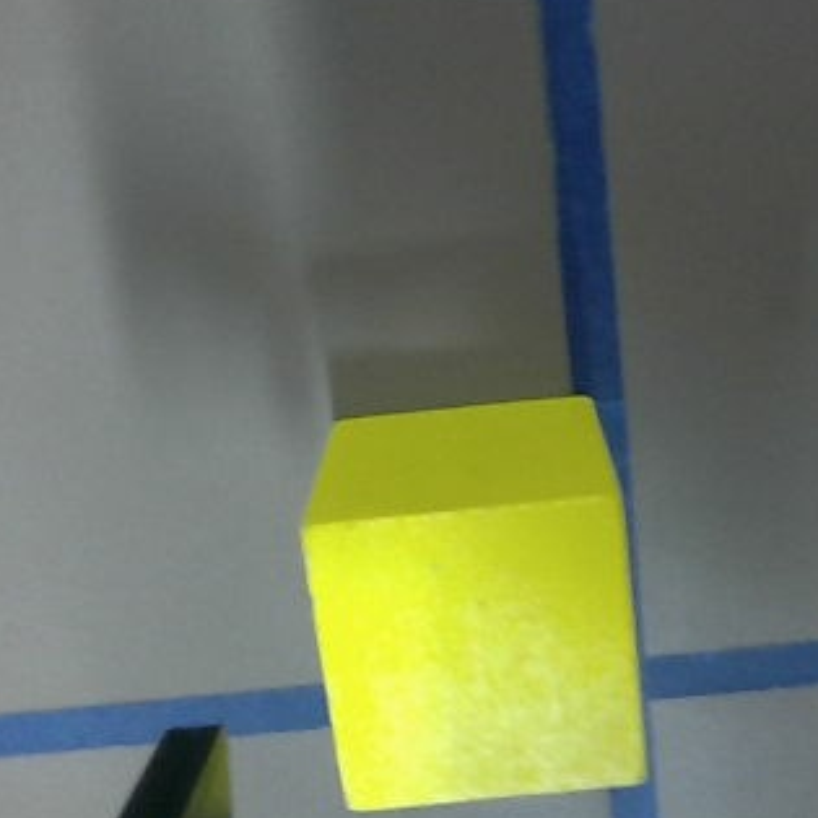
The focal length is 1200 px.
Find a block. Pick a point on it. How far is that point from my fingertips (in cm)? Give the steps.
Where the fingertips would meet: at (578, 750), depth ≈ 16.0 cm
Block: at (463, 528), depth ≈ 18.4 cm
Forward = object depth - fingertip depth = 18.4 - 16.0 = 2.4 cm
Right of the fingertips ≈ -1.6 cm
Down from the fingertips ≈ -2.5 cm
Total distance = sqrt(forward^2 + right^2 + down^2) = sqrt(2.4^2 + (-1.6)^2 + (-2.5)^2) = 3.8 cm
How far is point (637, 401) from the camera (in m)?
0.23
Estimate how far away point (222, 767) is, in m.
0.14
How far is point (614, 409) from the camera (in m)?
0.23
